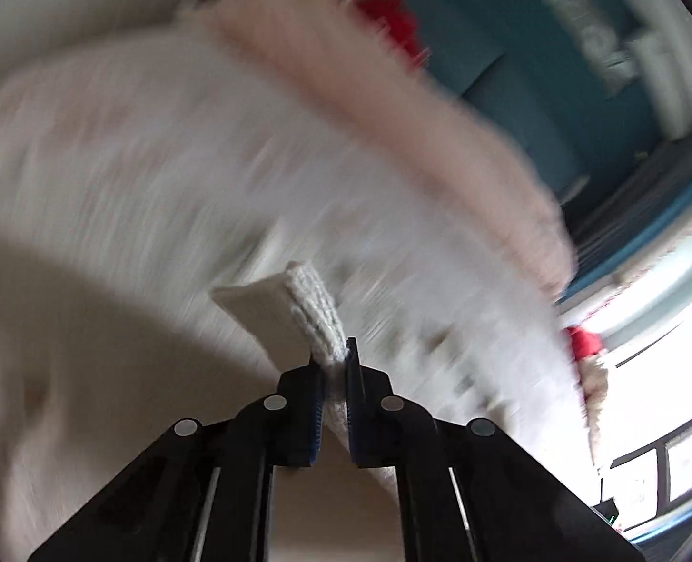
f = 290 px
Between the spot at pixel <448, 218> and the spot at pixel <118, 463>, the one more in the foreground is the spot at pixel <118, 463>.
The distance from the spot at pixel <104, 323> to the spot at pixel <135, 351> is 3.0 centimetres.
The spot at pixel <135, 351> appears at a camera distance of 15.9 centimetres.
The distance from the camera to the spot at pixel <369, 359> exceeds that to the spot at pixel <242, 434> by 23.1 centimetres.
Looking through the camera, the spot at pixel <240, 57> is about 48.3 centimetres away.
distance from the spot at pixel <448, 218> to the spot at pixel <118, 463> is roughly 75.8 centimetres
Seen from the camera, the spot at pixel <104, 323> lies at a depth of 15.1 centimetres.
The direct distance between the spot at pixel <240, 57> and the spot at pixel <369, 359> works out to 65.7 centimetres.
